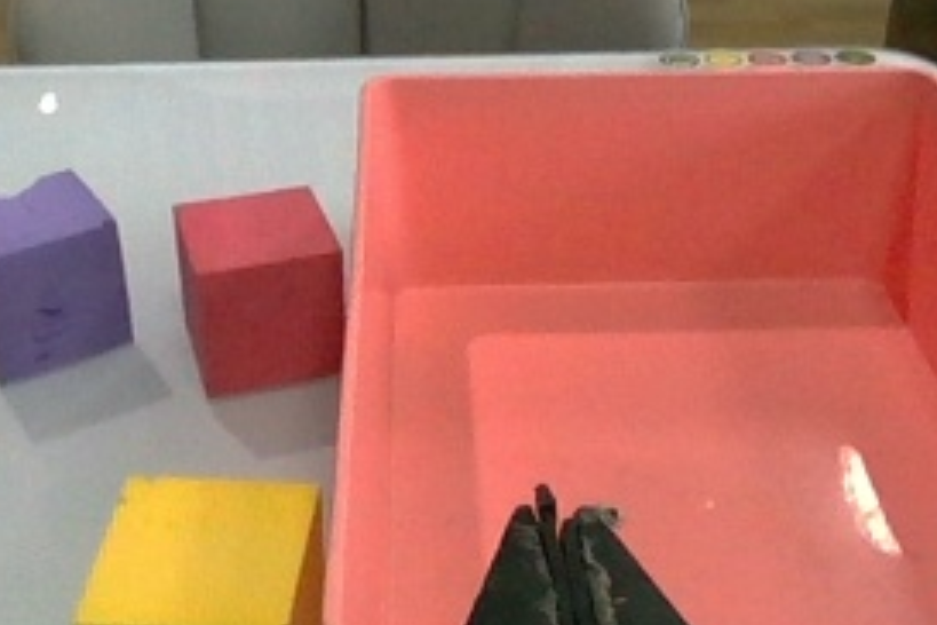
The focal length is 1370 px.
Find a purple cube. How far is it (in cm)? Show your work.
Location: (36, 255)
Edge pixels: (20, 193), (64, 362)
Size in the image = sqrt((64 - 20)^2 + (362 - 193)^2) = 175 px
Physical size: about 7.3 cm
Depth = focal length * physical size / size in the image = 1370 * 7.3 / 175 = 57.1 cm
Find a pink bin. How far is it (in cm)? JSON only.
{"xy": [777, 314], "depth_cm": 59.8}
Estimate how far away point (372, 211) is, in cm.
50.8
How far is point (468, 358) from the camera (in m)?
0.577
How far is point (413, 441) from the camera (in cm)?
53.2
